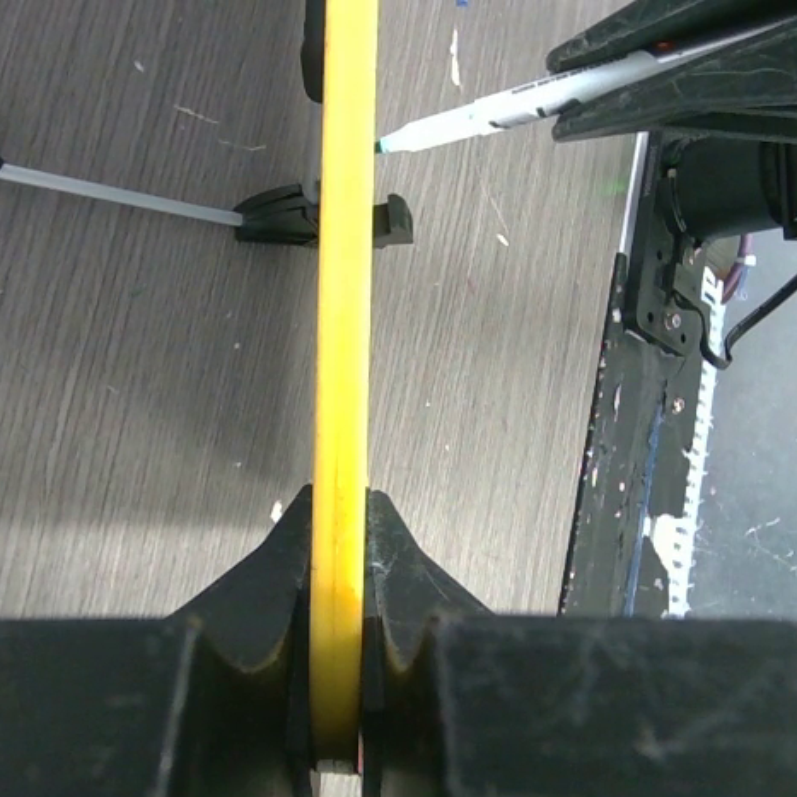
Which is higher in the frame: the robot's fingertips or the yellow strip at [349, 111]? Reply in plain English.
The yellow strip at [349, 111] is higher in the frame.
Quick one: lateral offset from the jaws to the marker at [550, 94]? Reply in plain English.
0.056 meters right to line up with the marker at [550, 94].
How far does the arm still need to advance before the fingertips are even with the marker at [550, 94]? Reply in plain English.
The marker at [550, 94]: 0.111 meters.
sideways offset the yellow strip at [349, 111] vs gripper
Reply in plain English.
0.002 meters right, roughly.
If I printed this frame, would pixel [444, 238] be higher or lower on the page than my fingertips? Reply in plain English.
Pixel [444, 238] is higher in the frame.
